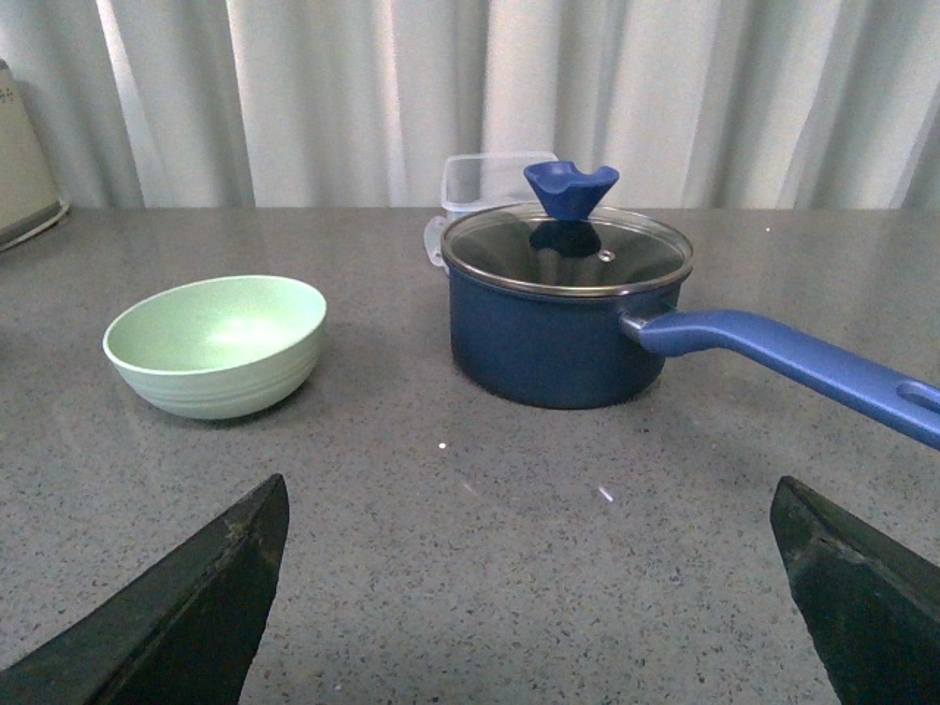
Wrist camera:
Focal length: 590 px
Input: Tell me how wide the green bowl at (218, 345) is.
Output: 4.6 inches
